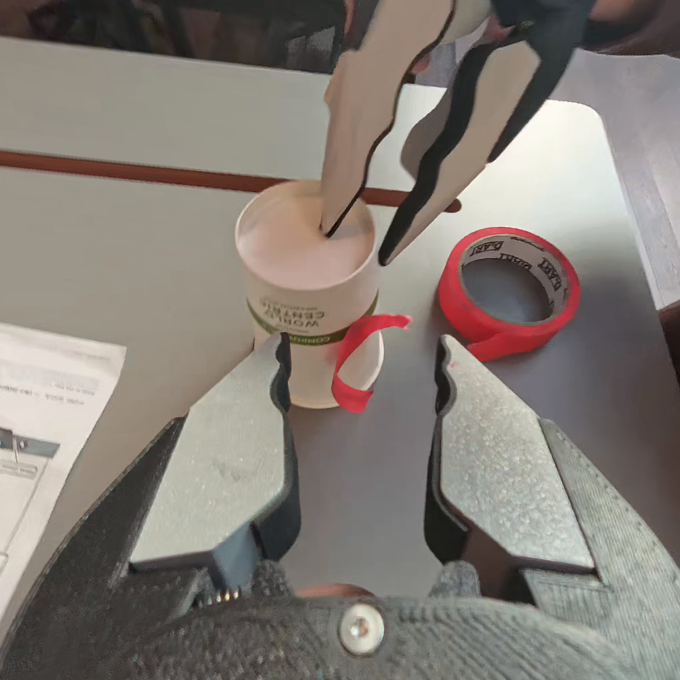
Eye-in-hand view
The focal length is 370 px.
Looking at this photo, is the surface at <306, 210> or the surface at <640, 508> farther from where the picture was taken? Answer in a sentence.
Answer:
Looking at the surface at <306, 210> and the surface at <640, 508>, the one further back is the surface at <640, 508>.
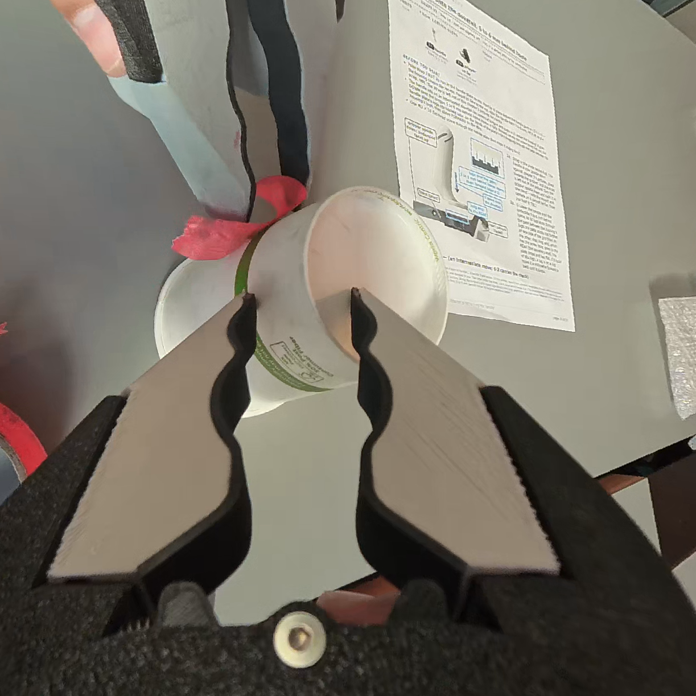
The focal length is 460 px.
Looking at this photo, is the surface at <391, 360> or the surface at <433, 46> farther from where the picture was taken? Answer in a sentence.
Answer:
Looking at the surface at <391, 360> and the surface at <433, 46>, the one further back is the surface at <433, 46>.
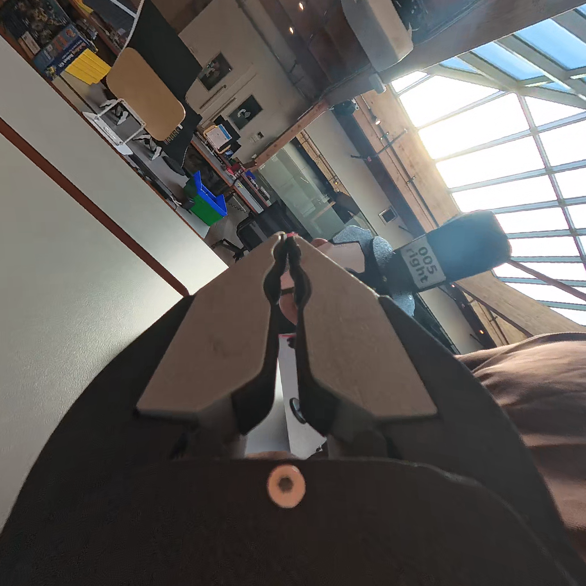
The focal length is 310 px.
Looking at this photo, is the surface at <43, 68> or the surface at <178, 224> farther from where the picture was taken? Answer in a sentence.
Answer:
Looking at the surface at <43, 68> and the surface at <178, 224>, the one further back is the surface at <43, 68>.
